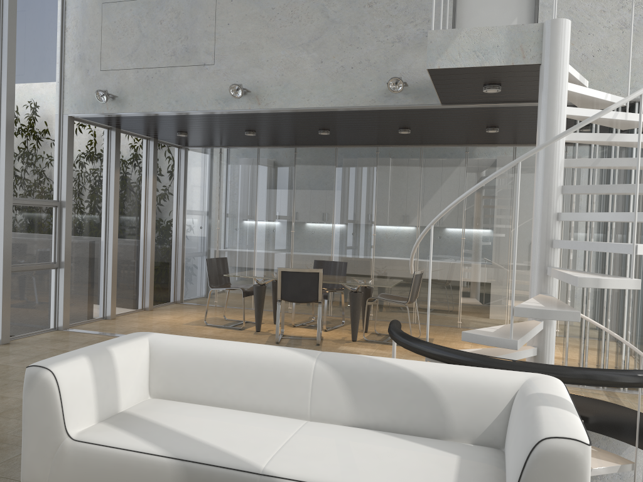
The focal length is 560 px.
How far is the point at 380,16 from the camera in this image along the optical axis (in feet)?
18.8

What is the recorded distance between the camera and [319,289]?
6659 mm

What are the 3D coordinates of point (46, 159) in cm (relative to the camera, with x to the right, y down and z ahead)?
(-333, -99, 676)

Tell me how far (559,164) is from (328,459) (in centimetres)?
277

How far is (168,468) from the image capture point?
2523 millimetres

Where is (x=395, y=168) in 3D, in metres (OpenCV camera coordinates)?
(1.13, -1.10, 8.48)

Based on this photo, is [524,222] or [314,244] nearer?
[524,222]

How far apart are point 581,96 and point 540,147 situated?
4.99 ft

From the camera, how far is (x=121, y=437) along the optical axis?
2.70m

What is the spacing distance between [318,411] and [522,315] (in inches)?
52.5

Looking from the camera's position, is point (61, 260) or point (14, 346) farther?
point (61, 260)

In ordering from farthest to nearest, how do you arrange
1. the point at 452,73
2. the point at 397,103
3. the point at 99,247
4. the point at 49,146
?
the point at 99,247 → the point at 49,146 → the point at 397,103 → the point at 452,73

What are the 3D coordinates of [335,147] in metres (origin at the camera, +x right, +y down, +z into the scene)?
(0.21, -1.48, 8.84)

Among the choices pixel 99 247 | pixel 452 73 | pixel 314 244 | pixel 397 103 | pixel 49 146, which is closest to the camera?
pixel 452 73

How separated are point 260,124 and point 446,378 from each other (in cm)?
494

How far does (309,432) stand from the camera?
9.31 ft

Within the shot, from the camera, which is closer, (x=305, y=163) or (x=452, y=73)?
(x=452, y=73)

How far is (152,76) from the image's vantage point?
6543 millimetres

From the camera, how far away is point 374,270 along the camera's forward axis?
8574 millimetres

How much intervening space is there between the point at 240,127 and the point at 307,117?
50.6 inches

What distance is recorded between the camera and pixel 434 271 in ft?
27.4

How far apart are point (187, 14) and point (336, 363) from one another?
4.94 meters

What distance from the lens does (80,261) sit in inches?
291
